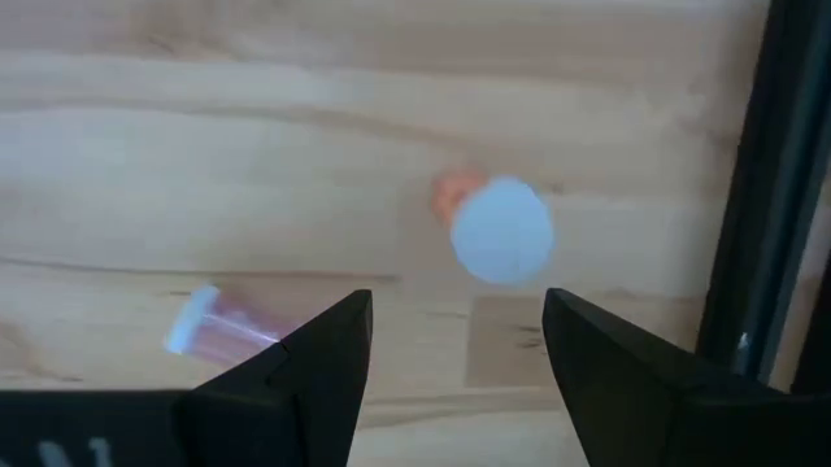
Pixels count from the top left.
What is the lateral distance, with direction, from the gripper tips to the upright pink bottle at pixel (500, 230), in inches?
0.4 in right
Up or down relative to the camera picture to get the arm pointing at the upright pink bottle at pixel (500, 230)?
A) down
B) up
B
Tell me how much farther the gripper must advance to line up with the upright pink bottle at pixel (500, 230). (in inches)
0.2 in
